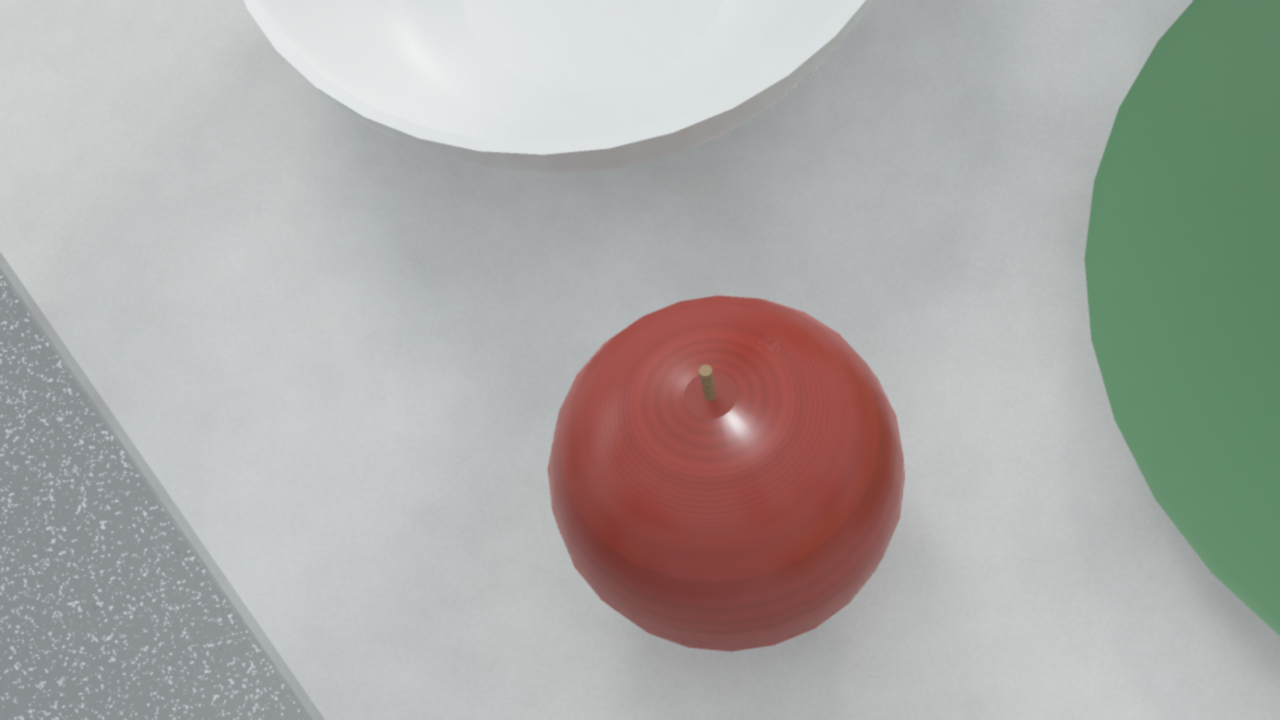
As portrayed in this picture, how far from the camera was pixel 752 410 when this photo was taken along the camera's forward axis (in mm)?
549

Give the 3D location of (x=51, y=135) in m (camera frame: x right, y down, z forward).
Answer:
(-0.141, -0.054, 0.682)

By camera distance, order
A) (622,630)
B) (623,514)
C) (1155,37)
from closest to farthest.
1. (623,514)
2. (622,630)
3. (1155,37)

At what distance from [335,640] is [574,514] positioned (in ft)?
0.250

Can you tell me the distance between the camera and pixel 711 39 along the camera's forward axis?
0.668m

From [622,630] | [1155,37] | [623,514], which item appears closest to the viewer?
[623,514]

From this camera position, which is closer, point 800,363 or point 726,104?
point 800,363

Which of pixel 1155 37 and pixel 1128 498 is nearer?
pixel 1128 498

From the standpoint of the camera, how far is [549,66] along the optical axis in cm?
67.0

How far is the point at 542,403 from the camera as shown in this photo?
0.631 metres

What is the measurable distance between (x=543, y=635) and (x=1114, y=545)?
0.122 meters

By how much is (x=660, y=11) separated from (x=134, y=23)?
5.13 inches

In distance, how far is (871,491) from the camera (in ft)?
1.828

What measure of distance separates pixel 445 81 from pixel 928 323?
0.129 metres

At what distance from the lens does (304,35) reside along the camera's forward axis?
25.49 inches

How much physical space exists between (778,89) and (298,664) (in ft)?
0.525

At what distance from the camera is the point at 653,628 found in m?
0.569

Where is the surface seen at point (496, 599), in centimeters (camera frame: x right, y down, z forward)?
(-3.1, 5.1, 60.9)

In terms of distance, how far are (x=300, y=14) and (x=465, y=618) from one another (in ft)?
0.485

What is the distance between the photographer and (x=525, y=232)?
65.3cm

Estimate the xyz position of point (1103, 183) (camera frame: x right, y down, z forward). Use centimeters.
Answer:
(10.2, -3.9, 62.3)

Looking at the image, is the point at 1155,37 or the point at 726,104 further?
the point at 1155,37

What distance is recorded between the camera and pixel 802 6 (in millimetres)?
659
